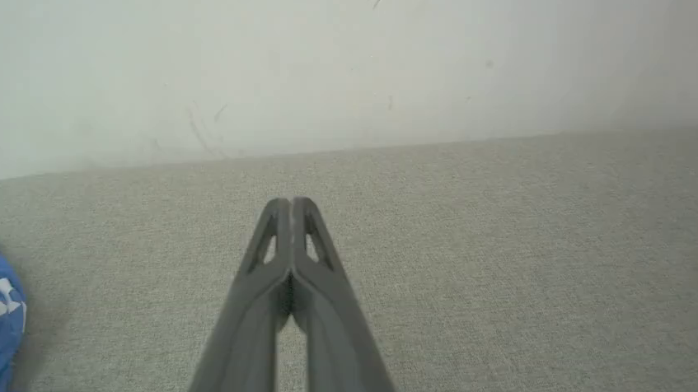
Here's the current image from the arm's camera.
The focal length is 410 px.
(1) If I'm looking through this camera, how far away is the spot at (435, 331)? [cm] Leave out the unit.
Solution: 25.0
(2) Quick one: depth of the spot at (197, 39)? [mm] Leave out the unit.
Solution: 442
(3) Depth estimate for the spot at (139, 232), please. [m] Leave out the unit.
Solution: 0.312
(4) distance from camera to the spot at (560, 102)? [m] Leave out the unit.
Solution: 0.579
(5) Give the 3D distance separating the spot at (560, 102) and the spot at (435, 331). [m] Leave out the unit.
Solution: 0.458
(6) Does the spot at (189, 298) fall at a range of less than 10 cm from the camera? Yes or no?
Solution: No
